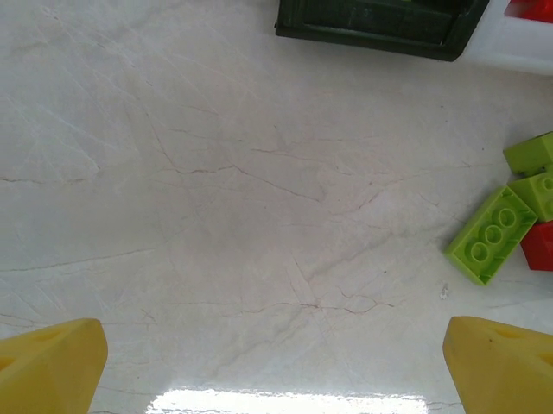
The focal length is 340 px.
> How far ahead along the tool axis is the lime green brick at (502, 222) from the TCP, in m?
Around 0.136m to go.
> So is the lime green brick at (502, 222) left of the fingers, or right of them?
Pretty sure it's right.
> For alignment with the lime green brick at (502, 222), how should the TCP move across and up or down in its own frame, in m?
Go 0.159m to the right and 0.038m down.
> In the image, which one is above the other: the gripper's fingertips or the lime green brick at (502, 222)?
The lime green brick at (502, 222) appears above the gripper's fingertips in the image.
